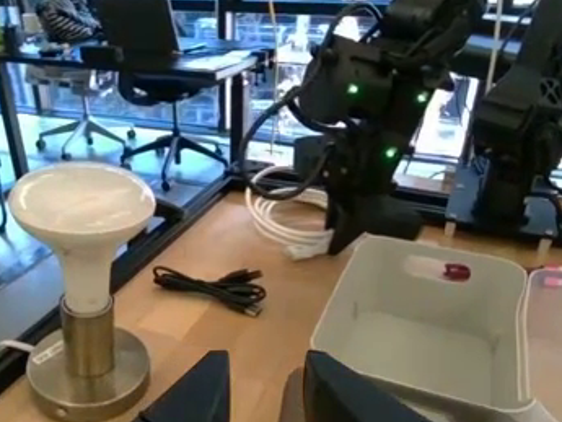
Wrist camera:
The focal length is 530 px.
With 12 o'clock as straight ahead, which is closer to the direction of the lamp for a viewer in front of the camera looking back at it: 9 o'clock or 3 o'clock? 3 o'clock
After a pan to centre the lamp that stops halfway, on which side of centre does the lamp remain, right or left? left
